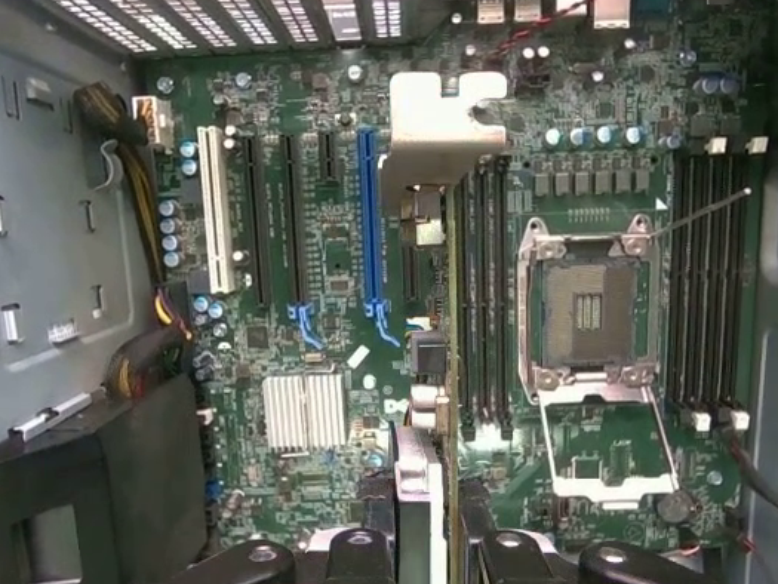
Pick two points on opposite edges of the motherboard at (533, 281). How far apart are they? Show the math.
Physical size ≈ 30.5 cm
Edges: (193, 317), (755, 258)
Size in the image = √((755 - 193)² + (317 - 258)²) = 565 px
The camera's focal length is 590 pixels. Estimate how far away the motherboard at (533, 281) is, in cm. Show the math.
Depth = focal length × physical size / size in the image = 590 × 30.5 / 565 = 31.8 cm
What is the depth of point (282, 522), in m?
0.343
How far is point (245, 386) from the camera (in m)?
0.330
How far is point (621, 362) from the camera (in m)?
0.319
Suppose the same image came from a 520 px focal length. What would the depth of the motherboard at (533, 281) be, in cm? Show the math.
Depth = focal length × physical size / size in the image = 520 × 30.5 / 565 = 28.1 cm
